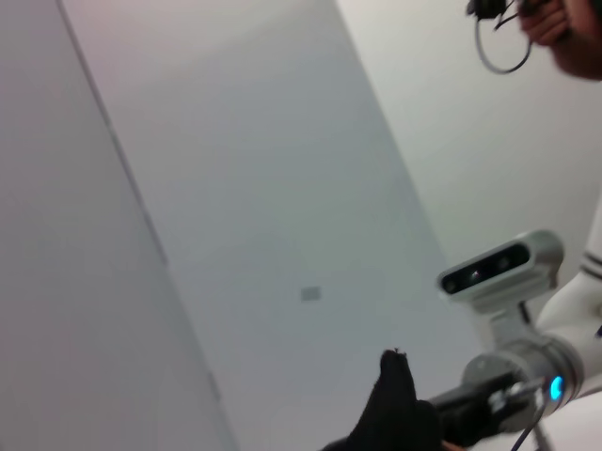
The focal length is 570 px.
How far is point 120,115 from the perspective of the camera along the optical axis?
0.959 metres

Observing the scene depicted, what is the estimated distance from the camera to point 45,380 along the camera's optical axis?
24.07 inches

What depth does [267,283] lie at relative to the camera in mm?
903

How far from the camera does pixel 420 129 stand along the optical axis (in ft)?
2.858

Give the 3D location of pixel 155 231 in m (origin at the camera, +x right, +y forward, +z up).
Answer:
(-0.230, 0.948, -0.005)

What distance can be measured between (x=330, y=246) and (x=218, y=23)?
39.5 cm

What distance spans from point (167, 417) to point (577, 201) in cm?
65.3

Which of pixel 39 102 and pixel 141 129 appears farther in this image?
pixel 141 129

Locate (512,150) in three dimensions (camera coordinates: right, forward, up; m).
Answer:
(0.321, 0.853, 0.115)

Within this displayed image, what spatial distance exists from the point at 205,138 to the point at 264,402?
43.2 cm

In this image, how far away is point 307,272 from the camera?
0.887m

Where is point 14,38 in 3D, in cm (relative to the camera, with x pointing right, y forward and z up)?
(-39.6, 81.8, 27.0)

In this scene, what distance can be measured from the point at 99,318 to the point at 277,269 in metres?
0.279

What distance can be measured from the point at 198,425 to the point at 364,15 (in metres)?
0.667

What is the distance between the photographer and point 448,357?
0.844 m

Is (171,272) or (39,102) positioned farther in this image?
(171,272)

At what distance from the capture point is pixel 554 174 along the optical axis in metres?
0.840

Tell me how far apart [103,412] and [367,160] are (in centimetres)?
49.6

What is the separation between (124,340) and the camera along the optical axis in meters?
0.766

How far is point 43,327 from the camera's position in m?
0.639
